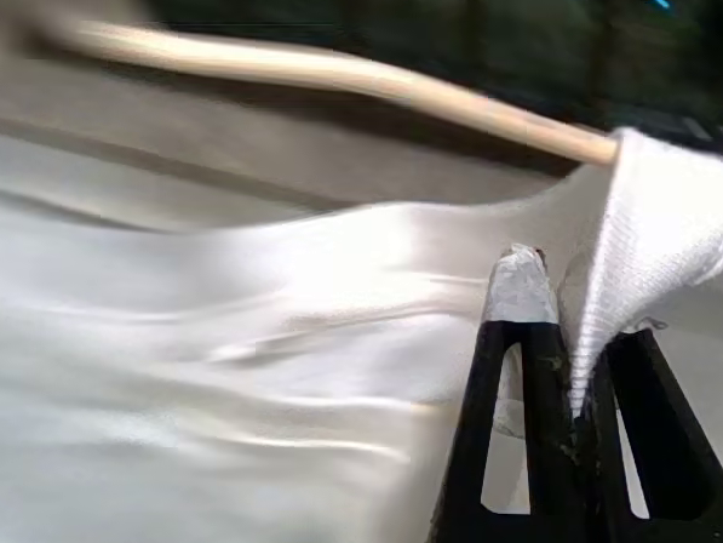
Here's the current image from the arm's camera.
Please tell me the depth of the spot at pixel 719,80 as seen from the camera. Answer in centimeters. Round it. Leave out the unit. 71
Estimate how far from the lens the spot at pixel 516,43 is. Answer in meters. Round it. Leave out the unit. 0.77
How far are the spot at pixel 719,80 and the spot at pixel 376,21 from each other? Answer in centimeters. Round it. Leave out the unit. 35
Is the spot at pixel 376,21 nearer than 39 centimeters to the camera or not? No
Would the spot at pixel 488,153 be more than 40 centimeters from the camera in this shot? Yes
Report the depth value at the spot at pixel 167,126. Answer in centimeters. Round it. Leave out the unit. 91
